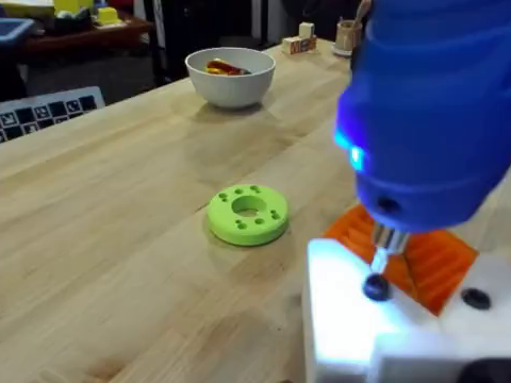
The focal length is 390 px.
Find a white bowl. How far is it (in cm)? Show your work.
Location: (231, 90)
Edge pixels: (190, 78), (272, 78)
Span in pixels = 272 − 190 = 82 px
Real span ≈ 13.2 cm
Depth = focal length × real span ÷ span in pixels = 390 × 13.2 ÷ 82 = 62.8 cm
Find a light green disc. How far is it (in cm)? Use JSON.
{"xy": [248, 213], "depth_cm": 43.9}
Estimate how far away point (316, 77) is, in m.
0.828
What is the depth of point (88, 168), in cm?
50.2
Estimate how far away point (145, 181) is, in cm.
48.7
